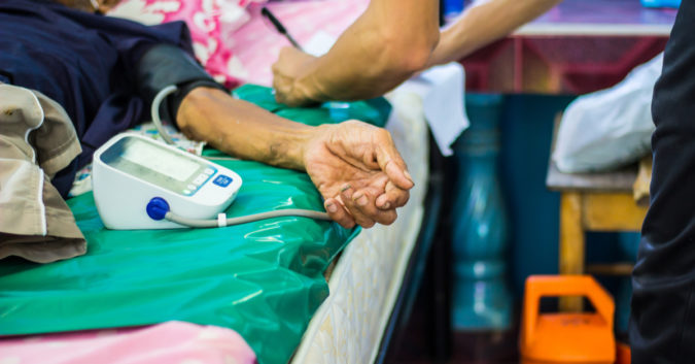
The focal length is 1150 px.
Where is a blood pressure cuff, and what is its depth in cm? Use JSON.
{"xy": [169, 74], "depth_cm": 150.1}
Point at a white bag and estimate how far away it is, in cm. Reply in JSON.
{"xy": [609, 124], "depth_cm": 163.3}
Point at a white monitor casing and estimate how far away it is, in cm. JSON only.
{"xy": [139, 192], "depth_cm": 114.4}
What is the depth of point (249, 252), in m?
1.09
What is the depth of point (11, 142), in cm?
112.6
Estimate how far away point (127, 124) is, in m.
1.46
